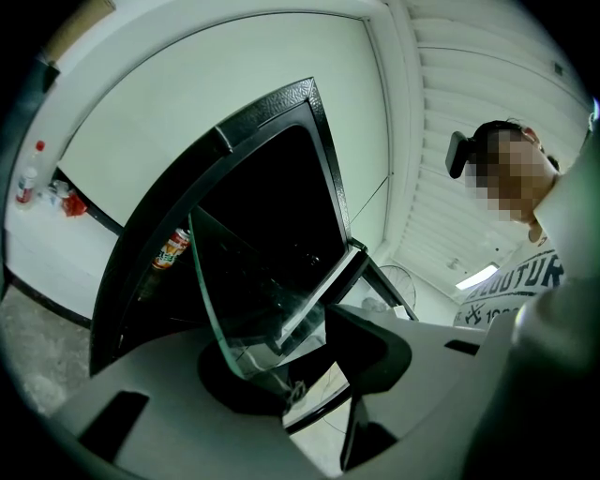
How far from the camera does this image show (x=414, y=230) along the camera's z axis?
2303 mm

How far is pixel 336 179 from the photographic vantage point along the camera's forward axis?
0.612 ft

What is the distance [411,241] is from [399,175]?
5.817 feet

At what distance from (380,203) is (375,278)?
1.79 m

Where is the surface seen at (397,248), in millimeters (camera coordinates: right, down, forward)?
(2382, 249, 3124)

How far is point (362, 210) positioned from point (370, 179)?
34.6 cm

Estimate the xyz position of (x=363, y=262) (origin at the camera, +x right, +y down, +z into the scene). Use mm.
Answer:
(150, 58, 323)

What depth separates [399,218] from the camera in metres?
2.13

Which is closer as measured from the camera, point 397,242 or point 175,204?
point 175,204

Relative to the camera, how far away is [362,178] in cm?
119.5

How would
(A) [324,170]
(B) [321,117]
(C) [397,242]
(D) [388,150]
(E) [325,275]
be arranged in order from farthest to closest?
(C) [397,242]
(D) [388,150]
(E) [325,275]
(A) [324,170]
(B) [321,117]

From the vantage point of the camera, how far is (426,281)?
9.318ft

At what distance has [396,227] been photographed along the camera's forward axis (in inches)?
92.08

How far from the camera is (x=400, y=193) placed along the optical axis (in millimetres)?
1719

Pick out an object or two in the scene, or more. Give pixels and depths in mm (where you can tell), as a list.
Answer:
- pane (262, 292)
- drink can (170, 250): 237 mm

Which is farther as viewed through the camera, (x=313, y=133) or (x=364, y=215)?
(x=364, y=215)

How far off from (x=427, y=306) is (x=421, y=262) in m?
1.08

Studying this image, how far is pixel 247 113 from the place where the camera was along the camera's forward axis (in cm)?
8.1
